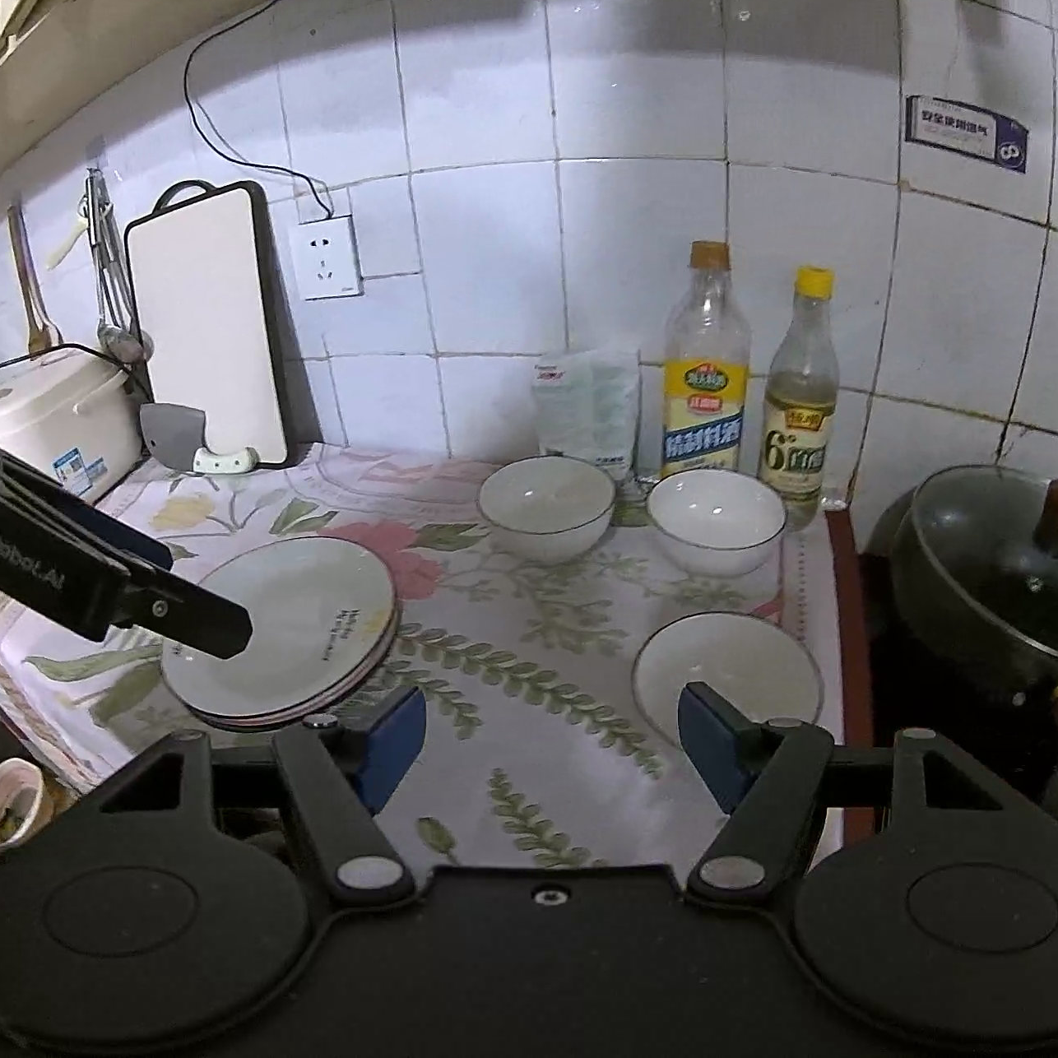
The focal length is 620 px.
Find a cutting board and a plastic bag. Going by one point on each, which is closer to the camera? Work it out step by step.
Cutting board: pixel (209, 318), depth ≈ 65.1 cm
Plastic bag: pixel (587, 409), depth ≈ 58.8 cm
Compare the depths: 58.8 < 65.1
Closer: plastic bag
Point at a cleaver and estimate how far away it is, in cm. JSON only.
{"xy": [176, 429], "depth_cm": 74.8}
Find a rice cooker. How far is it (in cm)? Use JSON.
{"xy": [48, 417], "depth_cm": 60.6}
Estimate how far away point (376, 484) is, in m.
0.68
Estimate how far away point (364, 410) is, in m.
0.72
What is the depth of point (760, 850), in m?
0.06
